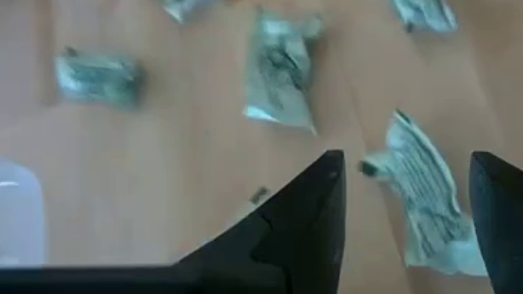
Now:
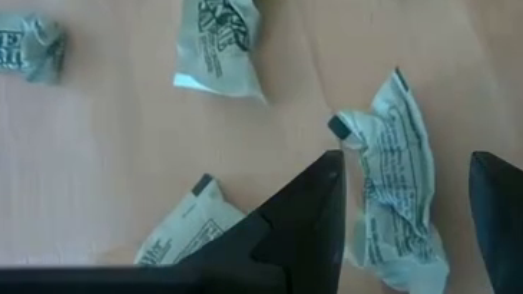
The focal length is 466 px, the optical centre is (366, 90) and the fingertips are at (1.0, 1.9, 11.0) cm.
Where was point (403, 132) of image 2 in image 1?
[419, 157]
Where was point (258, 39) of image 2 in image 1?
[310, 82]
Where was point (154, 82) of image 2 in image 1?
[220, 112]
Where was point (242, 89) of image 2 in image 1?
[298, 120]
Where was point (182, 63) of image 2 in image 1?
[249, 99]
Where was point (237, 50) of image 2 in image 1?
[294, 90]
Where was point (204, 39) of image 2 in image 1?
[265, 80]
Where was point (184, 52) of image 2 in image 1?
[249, 89]
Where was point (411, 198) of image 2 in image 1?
[441, 199]
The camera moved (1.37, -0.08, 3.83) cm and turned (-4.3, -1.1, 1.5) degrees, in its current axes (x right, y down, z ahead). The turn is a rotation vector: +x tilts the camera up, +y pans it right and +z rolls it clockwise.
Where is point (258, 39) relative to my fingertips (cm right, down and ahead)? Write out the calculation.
Match in image 1: (310, 82)
Lens distortion: small
With the camera's turn undone = (310, 82) rotated by (4.3, 1.1, -1.5) degrees = (318, 48)
Disparity in x = 318 − 258 = 60 px
Pixels from centre = 318 − 366 = -48 px
Depth = (focal length × move right − pixels from centre × move ahead) ÷ disparity = (466 × 1.37 − (-48) × 3.83) ÷ 60 = (638.42 − (-183.84)) ÷ 60 = 822.26 ÷ 60 = 13.7 cm
Right of the camera = (x − centre x) × depth ÷ focal length = (258 − 366) × 13.7 ÷ 466 = -3.2 cm
Down from the camera = (y − centre y) × depth ÷ focal length = (39 − 90) × 13.7 ÷ 466 = -1.5 cm
Offset = (right, down, depth) − fingertips = (-3.2, -1.5, 13.7) − (1.0, 1.9, 11.0) = (-4.2, -3.4, 2.7) cm
Between the fingers? no
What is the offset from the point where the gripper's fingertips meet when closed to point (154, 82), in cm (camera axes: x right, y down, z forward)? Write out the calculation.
Match in image 1: (220, 112)
Lens distortion: small
With the camera's turn undone = (220, 112) rotated by (4.3, 1.1, -1.5) degrees = (230, 81)
Disparity in x = 230 − 154 = 76 px
Pixels from centre = 230 − 366 = -136 px
Depth = (focal length × move right − pixels from centre × move ahead) ÷ disparity = (466 × 1.37 − (-136) × 3.83) ÷ 76 = (638.42 − (-520.88)) ÷ 76 = 1159.3 ÷ 76 = 15.3 cm
Right of the camera = (x − centre x) × depth ÷ focal length = (154 − 366) × 15.3 ÷ 466 = -7.0 cm
Down from the camera = (y − centre y) × depth ÷ focal length = (82 − 90) × 15.3 ÷ 466 = -0.3 cm
Offset = (right, down, depth) − fingertips = (-7.0, -0.3, 15.3) − (1.0, 1.9, 11.0) = (-8.0, -2.2, 4.3) cm
Between the fingers? no
